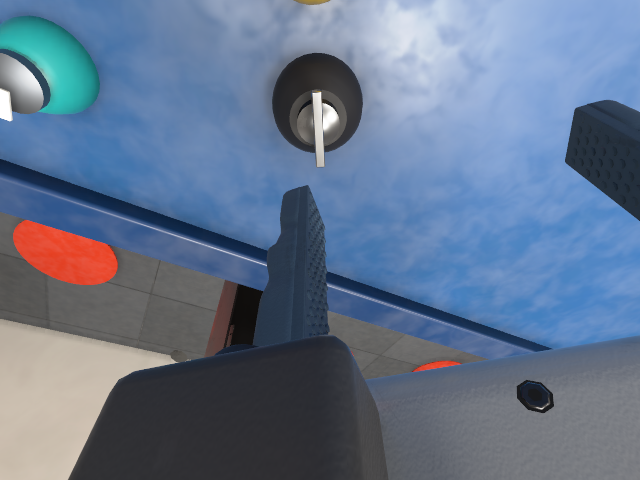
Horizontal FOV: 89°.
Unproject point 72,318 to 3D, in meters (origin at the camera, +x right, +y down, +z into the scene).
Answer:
(-1.448, 0.459, 1.889)

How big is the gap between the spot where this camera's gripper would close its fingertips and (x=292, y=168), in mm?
192

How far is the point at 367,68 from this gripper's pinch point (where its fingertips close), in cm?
18.1

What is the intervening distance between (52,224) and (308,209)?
342mm

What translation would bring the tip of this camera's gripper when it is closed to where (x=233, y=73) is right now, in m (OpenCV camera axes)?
(-0.069, -0.120, 0.126)

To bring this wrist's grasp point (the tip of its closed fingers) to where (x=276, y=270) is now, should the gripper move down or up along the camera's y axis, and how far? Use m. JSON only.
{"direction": "down", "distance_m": 0.024}

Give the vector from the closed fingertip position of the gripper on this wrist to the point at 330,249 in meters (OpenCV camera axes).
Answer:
(0.013, 0.026, 0.253)

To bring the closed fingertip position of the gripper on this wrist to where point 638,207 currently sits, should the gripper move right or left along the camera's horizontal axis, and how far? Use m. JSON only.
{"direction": "right", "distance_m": 0.094}

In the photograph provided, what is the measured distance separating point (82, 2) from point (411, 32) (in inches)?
9.44

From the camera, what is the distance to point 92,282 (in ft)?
5.501

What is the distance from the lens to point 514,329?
0.507 m

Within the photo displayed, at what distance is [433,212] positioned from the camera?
0.357 meters

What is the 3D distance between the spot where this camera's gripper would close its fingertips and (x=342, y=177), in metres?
0.197

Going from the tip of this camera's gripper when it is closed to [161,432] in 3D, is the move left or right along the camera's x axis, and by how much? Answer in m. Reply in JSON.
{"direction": "left", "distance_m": 0.016}

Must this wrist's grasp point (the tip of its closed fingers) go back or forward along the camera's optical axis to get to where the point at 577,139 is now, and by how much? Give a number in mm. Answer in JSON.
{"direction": "back", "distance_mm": 23}

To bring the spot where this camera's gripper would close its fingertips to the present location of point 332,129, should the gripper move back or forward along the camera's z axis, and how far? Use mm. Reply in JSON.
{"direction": "forward", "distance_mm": 102}

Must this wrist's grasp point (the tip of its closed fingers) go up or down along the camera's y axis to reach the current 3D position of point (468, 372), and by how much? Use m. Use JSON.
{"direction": "down", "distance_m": 0.035}

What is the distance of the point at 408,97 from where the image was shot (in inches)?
10.90

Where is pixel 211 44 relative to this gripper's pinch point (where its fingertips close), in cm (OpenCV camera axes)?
(-8.3, -13.6, 11.2)

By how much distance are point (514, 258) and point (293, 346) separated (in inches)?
17.49
